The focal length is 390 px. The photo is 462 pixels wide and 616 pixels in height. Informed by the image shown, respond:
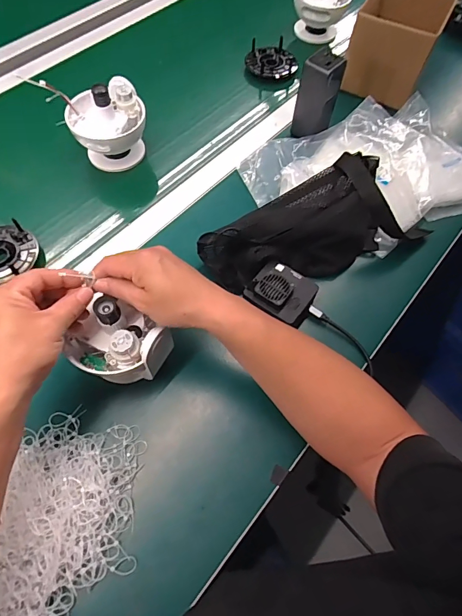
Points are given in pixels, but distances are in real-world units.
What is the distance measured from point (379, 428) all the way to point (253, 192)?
0.394 meters

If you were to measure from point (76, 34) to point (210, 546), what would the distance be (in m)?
0.964

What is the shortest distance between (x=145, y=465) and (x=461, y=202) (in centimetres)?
57.0

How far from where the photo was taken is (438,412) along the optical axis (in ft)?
3.798

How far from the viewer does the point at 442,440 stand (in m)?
1.190

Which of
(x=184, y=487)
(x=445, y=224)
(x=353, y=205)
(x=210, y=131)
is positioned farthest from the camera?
(x=210, y=131)

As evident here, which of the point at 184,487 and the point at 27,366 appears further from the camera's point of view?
the point at 184,487

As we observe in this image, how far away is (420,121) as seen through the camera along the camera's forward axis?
2.087 ft

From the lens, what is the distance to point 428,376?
1094mm

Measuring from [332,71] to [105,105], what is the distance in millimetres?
332

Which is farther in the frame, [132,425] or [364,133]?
[364,133]

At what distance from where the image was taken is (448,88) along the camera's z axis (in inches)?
28.96

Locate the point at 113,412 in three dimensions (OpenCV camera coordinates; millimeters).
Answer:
(-137, 122, 453)

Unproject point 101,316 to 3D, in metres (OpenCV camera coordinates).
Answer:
(-0.132, 0.009, 0.395)

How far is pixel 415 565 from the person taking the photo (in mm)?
256

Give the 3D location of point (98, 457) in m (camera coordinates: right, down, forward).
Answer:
(-0.143, 0.162, 0.418)

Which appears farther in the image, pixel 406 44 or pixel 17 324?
pixel 406 44

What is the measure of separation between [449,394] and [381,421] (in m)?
0.892

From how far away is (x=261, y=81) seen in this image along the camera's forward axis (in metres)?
0.736

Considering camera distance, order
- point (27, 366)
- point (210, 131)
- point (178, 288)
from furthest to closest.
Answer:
point (210, 131), point (178, 288), point (27, 366)

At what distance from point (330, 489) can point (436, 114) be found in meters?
0.691

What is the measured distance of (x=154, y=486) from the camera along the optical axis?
1.374 feet

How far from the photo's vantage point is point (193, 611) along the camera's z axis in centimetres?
34.6
